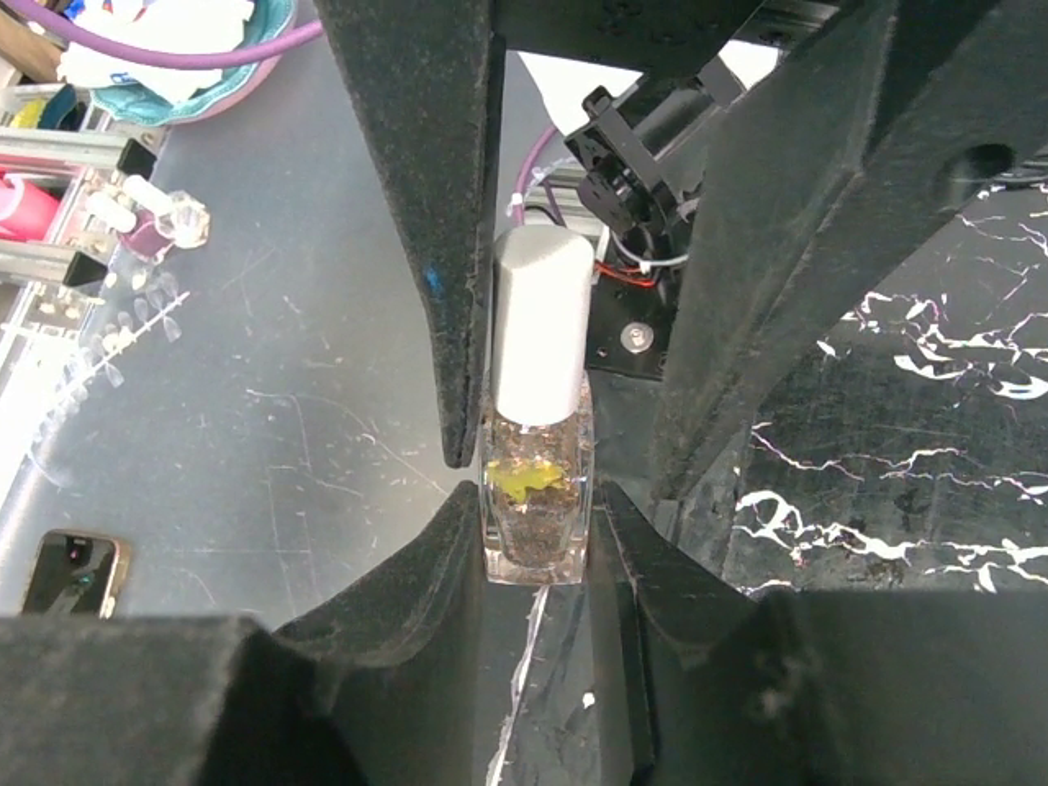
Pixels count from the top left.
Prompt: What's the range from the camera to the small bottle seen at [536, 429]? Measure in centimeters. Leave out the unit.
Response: 12.3

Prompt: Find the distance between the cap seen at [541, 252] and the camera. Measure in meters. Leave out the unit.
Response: 0.106

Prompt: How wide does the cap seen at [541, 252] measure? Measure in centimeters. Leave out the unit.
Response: 1.5

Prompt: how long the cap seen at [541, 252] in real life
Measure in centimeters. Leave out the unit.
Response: 3.4

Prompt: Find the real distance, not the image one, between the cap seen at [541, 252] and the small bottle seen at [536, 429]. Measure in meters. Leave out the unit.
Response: 0.032

